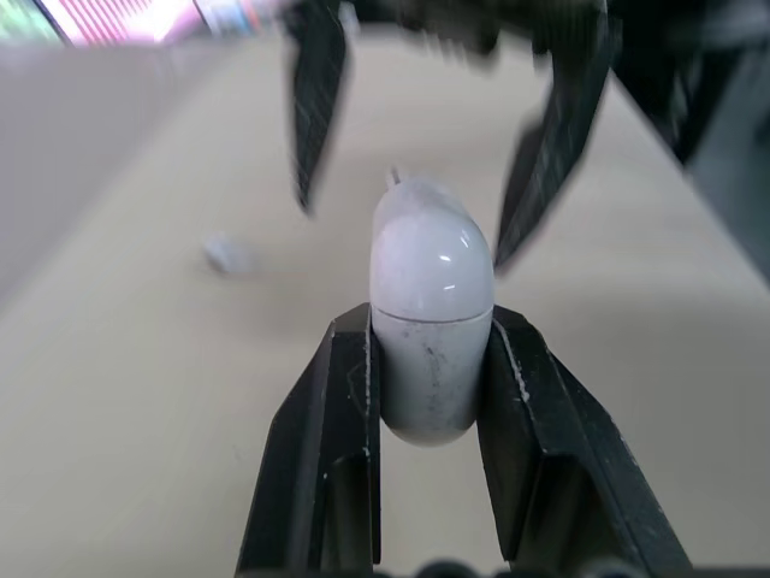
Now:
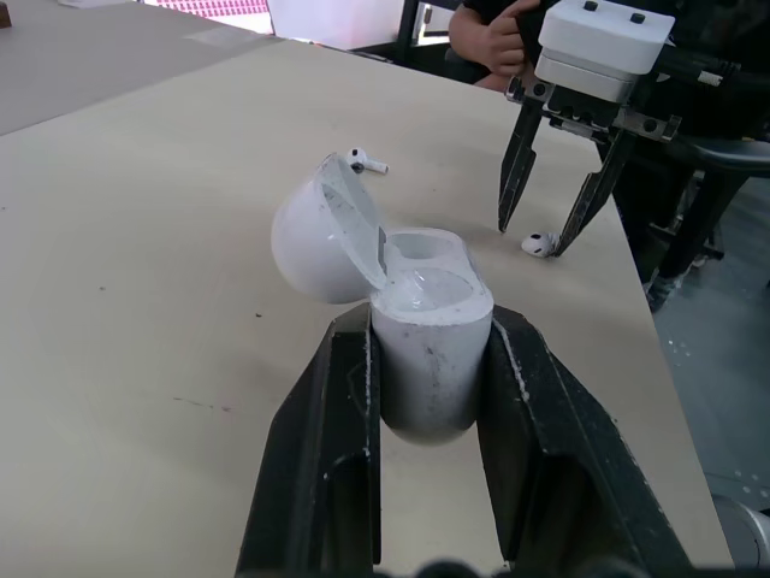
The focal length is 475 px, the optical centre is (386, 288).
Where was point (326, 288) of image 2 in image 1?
moved
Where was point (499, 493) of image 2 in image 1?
on the gripper
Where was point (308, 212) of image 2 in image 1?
moved
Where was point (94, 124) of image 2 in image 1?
[117, 237]
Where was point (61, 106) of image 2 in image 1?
[72, 223]
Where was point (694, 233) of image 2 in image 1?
[695, 120]
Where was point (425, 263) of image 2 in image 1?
moved
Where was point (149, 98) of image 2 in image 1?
[152, 177]
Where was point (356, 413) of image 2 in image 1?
on the gripper
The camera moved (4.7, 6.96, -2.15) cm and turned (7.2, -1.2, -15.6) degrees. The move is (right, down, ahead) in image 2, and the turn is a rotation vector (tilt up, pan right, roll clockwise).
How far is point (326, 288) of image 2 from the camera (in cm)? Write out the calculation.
In image 1: it moved, so can't triangulate
Estimated depth ~ 7.2 cm
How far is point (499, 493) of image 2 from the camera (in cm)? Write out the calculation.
In image 1: it moves with the camera, so can't triangulate
Estimated depth ~ 7.0 cm
